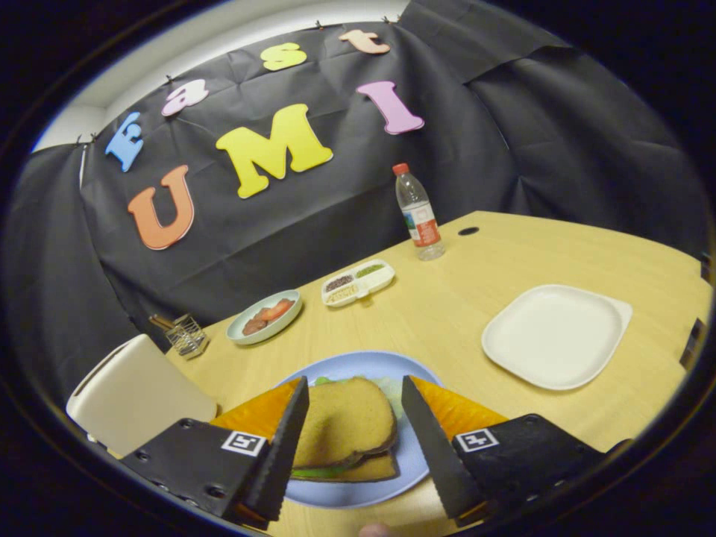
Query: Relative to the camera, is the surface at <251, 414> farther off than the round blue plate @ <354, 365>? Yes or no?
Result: No
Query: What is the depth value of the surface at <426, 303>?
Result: About 36.2 cm
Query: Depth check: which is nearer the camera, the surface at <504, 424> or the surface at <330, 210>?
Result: The surface at <504, 424>
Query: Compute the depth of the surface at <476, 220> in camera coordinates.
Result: About 63.7 cm
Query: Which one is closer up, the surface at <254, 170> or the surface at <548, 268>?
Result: The surface at <548, 268>
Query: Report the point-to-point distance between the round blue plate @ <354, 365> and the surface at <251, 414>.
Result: About 17.8 cm
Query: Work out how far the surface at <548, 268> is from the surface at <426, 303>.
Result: About 21.5 cm
